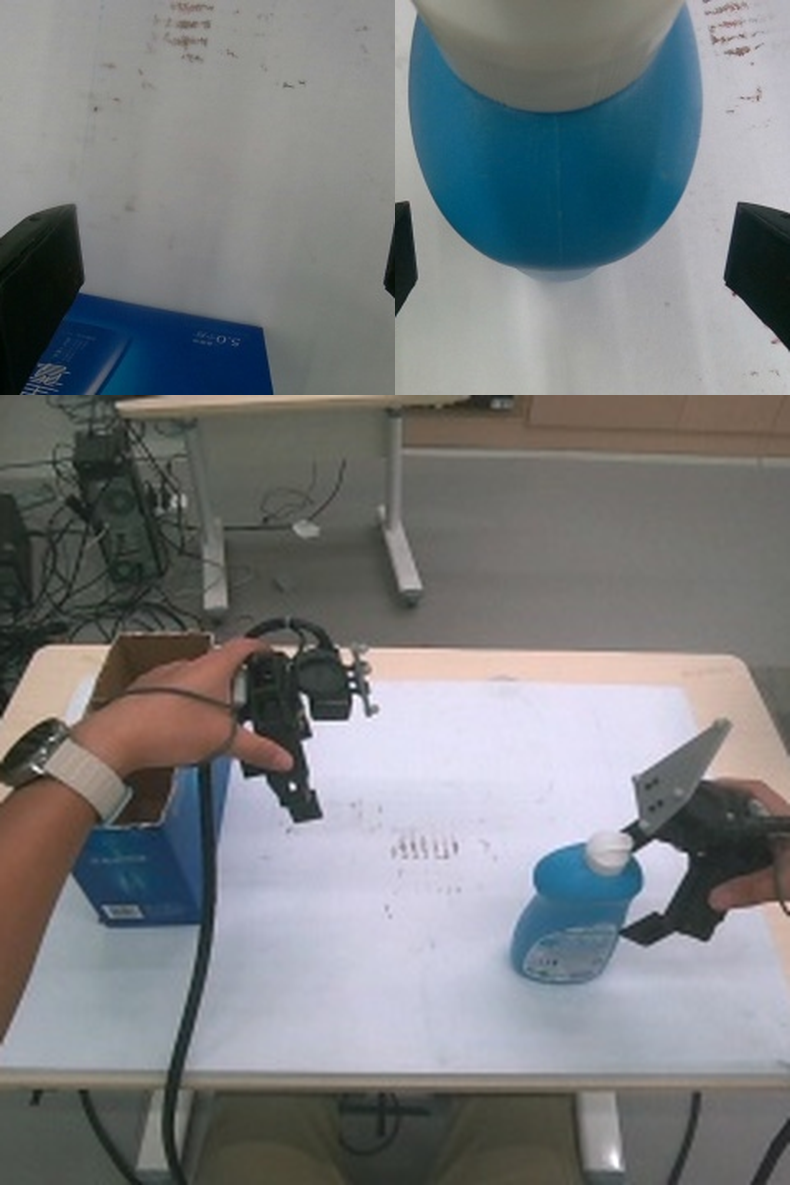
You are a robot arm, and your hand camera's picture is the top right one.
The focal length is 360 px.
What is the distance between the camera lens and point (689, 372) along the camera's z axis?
207 millimetres

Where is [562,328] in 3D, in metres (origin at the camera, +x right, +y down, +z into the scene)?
(-0.018, 0.075, 0.205)

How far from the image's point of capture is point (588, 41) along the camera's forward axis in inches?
1.30

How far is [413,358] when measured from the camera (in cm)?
19.3

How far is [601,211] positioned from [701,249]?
18.2 centimetres

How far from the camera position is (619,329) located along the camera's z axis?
208mm

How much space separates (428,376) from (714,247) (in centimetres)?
18.2

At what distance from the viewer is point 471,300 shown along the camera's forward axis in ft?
0.666

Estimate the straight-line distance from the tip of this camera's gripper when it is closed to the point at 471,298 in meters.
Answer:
0.122

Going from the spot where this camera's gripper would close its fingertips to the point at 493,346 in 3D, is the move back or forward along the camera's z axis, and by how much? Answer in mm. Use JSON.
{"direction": "forward", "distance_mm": 86}

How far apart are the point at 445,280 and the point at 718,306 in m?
0.159

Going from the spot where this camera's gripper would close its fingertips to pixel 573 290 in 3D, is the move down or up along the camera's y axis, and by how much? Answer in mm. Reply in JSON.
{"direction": "down", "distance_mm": 48}

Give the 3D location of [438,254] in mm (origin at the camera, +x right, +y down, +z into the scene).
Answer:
(-93, 35, 207)

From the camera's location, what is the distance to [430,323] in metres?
0.198

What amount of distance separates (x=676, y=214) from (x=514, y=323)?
0.381 feet

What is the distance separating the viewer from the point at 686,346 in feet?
0.688

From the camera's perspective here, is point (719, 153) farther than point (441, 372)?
Yes

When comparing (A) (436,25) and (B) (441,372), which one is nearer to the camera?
(A) (436,25)

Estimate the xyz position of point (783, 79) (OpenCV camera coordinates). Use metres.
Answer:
(0.122, -0.076, 0.252)

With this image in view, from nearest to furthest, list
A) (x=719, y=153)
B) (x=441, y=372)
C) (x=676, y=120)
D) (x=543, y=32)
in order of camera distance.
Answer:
(x=543, y=32) < (x=676, y=120) < (x=441, y=372) < (x=719, y=153)

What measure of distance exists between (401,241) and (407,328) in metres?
0.146

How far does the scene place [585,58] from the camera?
0.116 feet

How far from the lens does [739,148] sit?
0.239 m

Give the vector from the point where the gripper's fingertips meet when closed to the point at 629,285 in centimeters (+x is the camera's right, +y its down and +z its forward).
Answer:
(3.0, 4.5, 10.1)

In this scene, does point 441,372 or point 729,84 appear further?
point 729,84

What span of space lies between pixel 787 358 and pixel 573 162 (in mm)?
218

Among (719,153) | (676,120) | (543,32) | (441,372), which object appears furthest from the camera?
(719,153)
